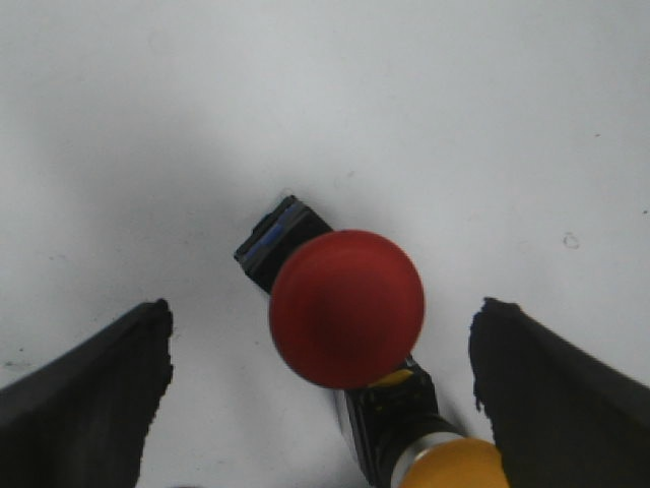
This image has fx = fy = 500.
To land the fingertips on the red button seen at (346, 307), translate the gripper 0.01 m to the right, 0.01 m up and 0.01 m forward.
